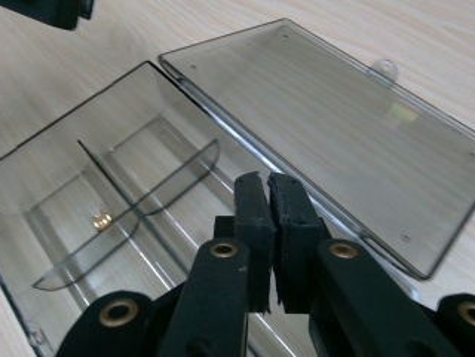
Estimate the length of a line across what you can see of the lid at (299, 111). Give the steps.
Actual size: about 22.1 cm
Edges: (194, 44), (466, 218)
Apparent size = sqrt((466 - 194)^2 + (218 - 44)^2) = 323 px
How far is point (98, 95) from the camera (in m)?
0.180
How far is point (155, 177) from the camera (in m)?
0.203
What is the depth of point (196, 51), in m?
0.255
